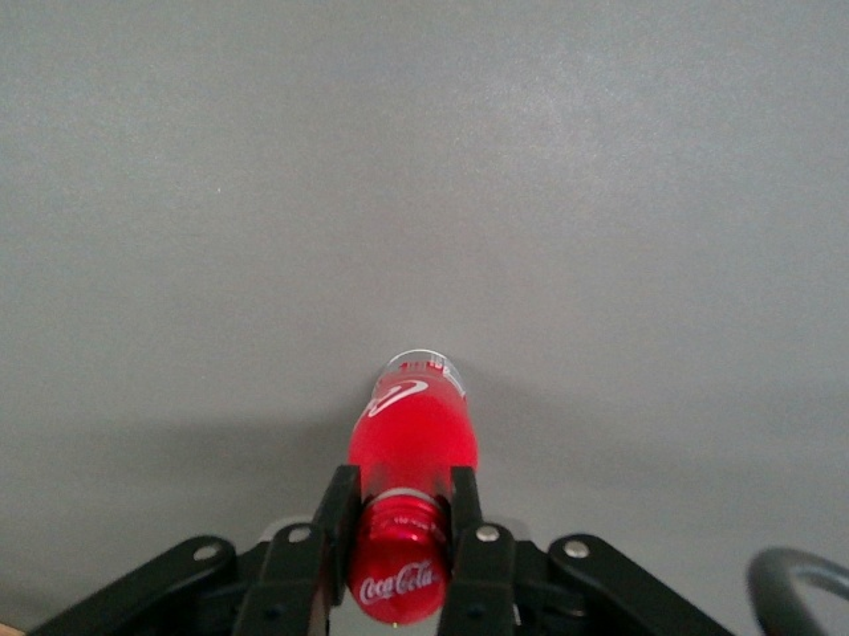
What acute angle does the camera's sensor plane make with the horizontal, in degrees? ~6 degrees
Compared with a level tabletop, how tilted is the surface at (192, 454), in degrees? ~0 degrees
